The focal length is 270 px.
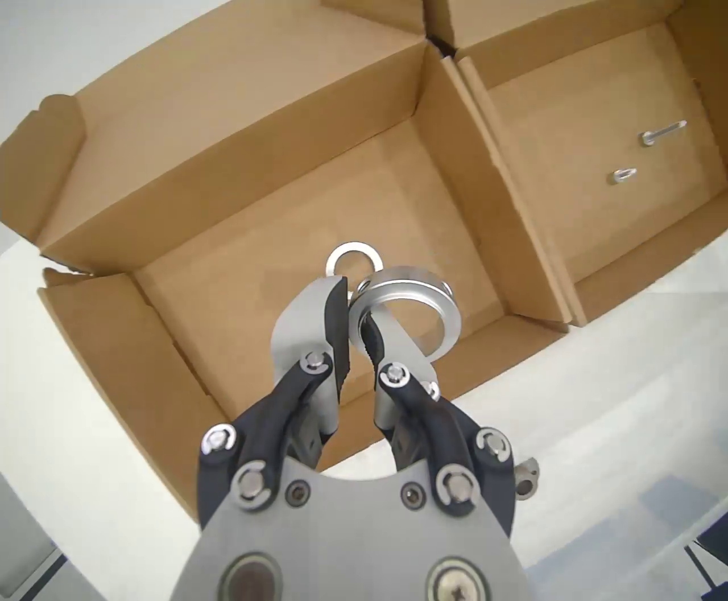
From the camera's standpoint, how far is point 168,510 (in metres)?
0.262

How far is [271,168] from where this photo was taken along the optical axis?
0.212 meters

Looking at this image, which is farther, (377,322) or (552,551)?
(552,551)

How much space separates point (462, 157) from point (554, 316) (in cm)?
14.0

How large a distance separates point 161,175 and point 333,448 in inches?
9.18

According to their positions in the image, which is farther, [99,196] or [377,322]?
[99,196]

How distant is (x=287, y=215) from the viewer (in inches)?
9.45

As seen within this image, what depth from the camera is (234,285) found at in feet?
0.795

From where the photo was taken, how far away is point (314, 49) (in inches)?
6.84

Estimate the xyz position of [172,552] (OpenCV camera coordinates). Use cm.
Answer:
(-19.6, 26.6, 26.7)

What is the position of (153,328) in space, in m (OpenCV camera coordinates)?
(-0.174, 0.020, 0.228)

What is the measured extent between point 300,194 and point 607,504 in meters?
0.497

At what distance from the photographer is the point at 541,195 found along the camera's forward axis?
0.825ft

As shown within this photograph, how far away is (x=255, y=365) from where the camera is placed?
0.249m

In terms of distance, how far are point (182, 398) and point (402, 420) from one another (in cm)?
21.5

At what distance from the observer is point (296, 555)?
1.90 inches

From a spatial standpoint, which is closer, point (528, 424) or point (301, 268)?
point (301, 268)
